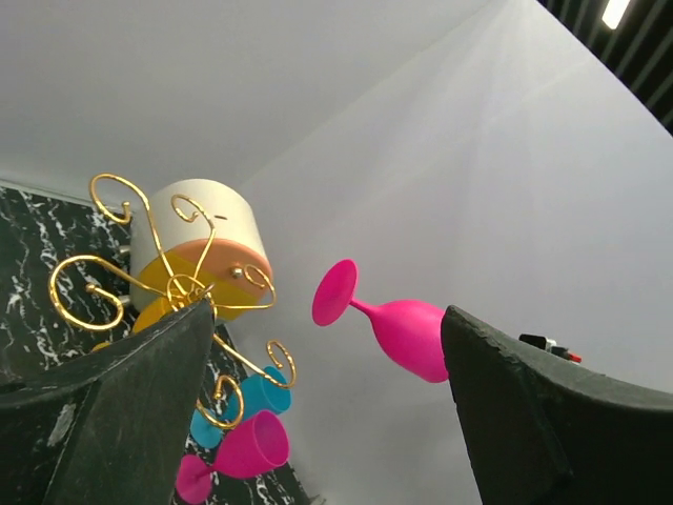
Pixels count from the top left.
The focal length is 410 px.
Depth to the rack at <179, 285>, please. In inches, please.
14.6 in
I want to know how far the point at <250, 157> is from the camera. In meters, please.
0.987 m
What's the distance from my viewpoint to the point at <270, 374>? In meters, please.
0.721 m
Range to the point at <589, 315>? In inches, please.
28.5 in
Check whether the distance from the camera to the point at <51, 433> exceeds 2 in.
yes
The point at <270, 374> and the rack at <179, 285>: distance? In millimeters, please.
396 mm
